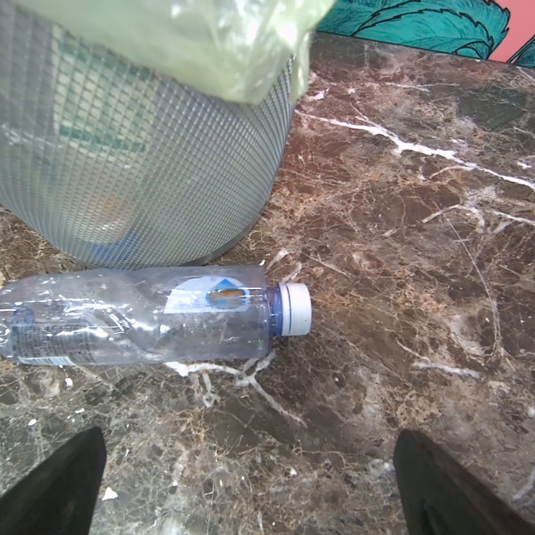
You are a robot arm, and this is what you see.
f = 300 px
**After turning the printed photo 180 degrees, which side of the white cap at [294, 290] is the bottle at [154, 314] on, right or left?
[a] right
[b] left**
a

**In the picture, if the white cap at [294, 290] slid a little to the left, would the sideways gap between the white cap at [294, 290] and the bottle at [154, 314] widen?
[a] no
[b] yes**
a

